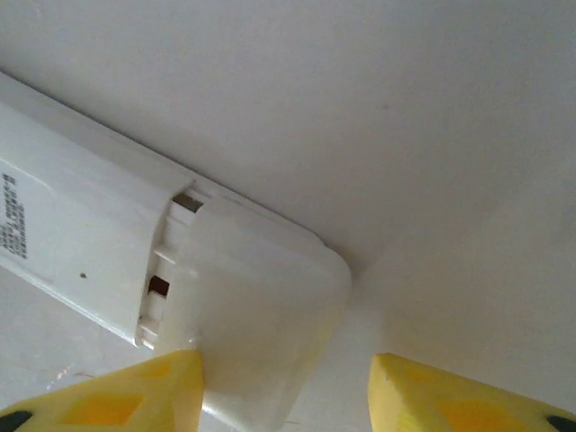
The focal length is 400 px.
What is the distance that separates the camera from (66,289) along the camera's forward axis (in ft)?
0.340

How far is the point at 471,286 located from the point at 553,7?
50mm

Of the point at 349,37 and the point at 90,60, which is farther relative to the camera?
the point at 90,60

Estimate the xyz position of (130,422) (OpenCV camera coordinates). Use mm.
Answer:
(-24, 32, 60)

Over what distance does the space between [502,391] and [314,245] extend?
0.145 ft

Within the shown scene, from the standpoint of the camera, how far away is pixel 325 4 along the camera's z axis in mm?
71

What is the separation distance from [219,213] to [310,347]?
0.035 meters

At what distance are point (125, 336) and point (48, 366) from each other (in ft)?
0.282

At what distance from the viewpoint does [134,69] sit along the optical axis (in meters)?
0.090

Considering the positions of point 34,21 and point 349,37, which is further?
point 34,21

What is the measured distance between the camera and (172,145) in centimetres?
9.5

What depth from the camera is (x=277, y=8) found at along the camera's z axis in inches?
2.93

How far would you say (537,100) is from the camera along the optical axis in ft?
0.215

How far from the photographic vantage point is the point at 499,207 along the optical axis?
0.074m

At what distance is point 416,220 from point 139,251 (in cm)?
5.9

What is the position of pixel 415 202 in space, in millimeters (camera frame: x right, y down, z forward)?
(25, -3, 80)

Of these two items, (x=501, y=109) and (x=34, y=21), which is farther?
(x=34, y=21)

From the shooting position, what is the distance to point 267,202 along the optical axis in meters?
0.092

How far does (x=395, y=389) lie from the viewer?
7.4 cm

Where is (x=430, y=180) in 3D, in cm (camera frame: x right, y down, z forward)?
(2.7, -0.7, 7.7)
